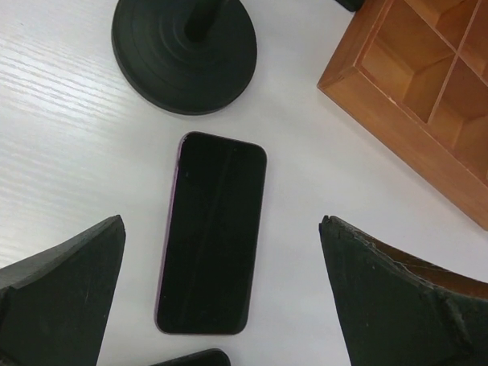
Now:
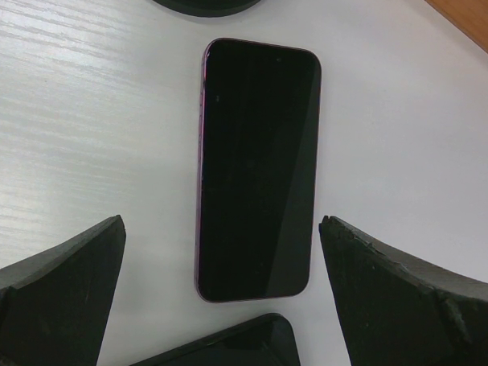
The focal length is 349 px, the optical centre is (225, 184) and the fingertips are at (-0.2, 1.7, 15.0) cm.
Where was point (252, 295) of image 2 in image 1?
[200, 331]
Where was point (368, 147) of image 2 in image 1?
[301, 220]
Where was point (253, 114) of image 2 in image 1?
[212, 187]
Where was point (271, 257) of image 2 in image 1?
[217, 300]
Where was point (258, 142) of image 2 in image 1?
[214, 209]
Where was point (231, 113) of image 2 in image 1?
[195, 185]
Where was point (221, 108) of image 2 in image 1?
[189, 181]
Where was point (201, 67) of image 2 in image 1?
[177, 150]
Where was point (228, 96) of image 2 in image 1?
[195, 172]
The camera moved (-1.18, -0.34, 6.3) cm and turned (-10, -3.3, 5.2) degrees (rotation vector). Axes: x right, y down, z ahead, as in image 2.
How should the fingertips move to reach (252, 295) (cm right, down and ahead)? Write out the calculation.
Match in image 1: (200, 331)
Lens distortion: small
With the camera's turn undone = (200, 331) rotated by (10, 3.3, -5.2) degrees = (231, 264)
Parallax in y = 264 - 295 = -31 px
Pixels from centre = 264 - 184 = 80 px
Depth = (focal length · move down - pixels from centre · move ahead) / parallax = (349 · (-0.34) - 80 · 6.3) / (-31) = (-118.66 - 504) / (-31) = -622.66 / (-31) = 20.1 cm
Right of the camera = (x - centre x) · depth / focal length = (252 - 225) · 20.1 / 349 = 1.6 cm
Down from the camera = (y - centre y) · depth / focal length = (295 - 184) · 20.1 / 349 = 6.4 cm
From the fingertips = (right, down, depth) - fingertips = (1.6, 6.4, 20.1) - (-0.2, 1.7, 15.0) = (1.8, 4.7, 5.1) cm
If I closed now, would that point be between the fingertips? no
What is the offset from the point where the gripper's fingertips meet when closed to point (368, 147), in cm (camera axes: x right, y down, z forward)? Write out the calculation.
Match in image 1: (301, 220)
Lens distortion: small
With the camera's turn undone = (301, 220) rotated by (10, 3.3, -5.2) degrees = (322, 151)
Parallax in x = 322 - 368 = -46 px
Pixels from centre = 322 - 225 = 97 px
Depth = (focal length · move right - pixels from centre · move ahead) / parallax = (349 · (-1.18) - 97 · 6.3) / (-46) = (-411.82 - 611.1) / (-46) = -1022.92 / (-46) = 22.2 cm
Right of the camera = (x - centre x) · depth / focal length = (368 - 225) · 22.2 / 349 = 9.1 cm
Down from the camera = (y - centre y) · depth / focal length = (147 - 184) · 22.2 / 349 = -2.4 cm
From the fingertips = (right, down, depth) - fingertips = (9.1, -2.4, 22.2) - (-0.2, 1.7, 15.0) = (9.3, -4.1, 7.2) cm
If I closed now, would that point be between the fingertips? no
